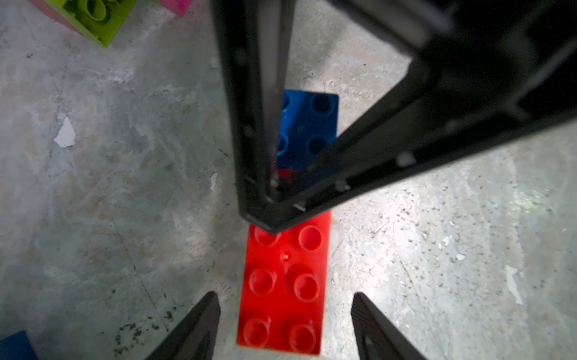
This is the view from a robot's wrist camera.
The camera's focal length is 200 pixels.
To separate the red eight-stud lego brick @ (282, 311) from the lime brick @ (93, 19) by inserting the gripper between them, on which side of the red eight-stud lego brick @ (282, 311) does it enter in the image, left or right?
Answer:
left
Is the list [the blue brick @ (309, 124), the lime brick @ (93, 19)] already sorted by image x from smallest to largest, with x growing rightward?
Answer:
no
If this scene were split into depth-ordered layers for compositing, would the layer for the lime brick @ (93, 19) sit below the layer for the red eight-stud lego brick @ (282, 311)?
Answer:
yes
